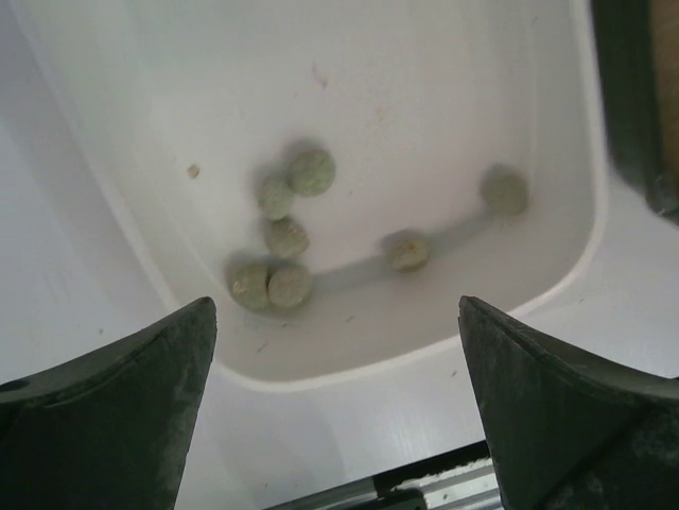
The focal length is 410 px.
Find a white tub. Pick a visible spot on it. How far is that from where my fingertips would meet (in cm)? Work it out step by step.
Where the fingertips would meet: at (336, 307), depth ~ 14.9 cm
White tub: at (422, 95), depth ~ 29.6 cm
Ahead = object depth - fingertip depth = 29.6 - 14.9 = 14.7 cm
Right of the fingertips ~ 6.0 cm
Down from the fingertips ~ -13.4 cm
Total distance = sqrt(ahead**2 + right**2 + down**2) = sqrt(14.7**2 + 6.0**2 + (-13.4)**2) = 20.8 cm
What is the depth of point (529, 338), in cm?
10.2
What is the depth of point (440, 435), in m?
0.381
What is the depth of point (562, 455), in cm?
8.1
